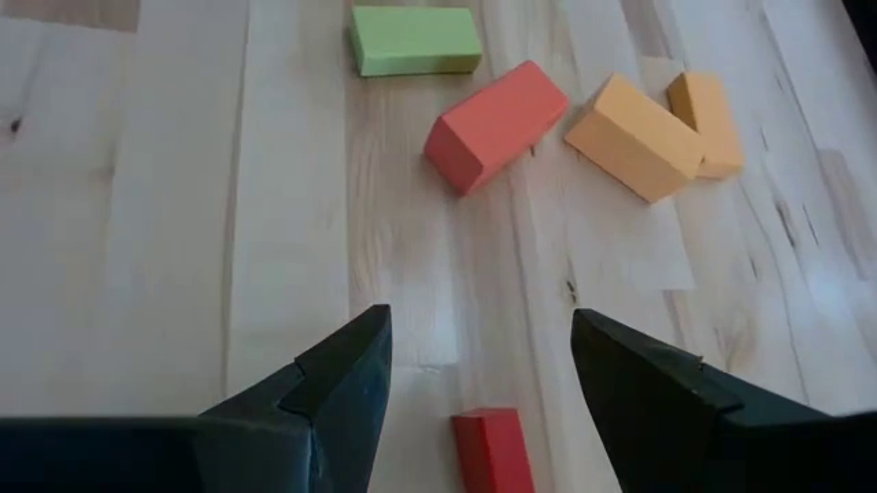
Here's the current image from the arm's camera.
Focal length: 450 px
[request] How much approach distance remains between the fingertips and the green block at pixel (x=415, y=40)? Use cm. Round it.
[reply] 14 cm.
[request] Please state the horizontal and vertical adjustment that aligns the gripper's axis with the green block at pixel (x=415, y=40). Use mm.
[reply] It's 25 mm to the left and 75 mm up.
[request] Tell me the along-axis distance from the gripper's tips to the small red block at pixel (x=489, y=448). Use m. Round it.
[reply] 0.02 m from the fingertips.
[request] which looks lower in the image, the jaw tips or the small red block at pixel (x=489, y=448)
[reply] The small red block at pixel (x=489, y=448) is lower in the image.
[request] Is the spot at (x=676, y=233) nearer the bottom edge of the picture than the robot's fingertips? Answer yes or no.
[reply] No.
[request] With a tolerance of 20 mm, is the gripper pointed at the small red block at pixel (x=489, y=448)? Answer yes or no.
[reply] no
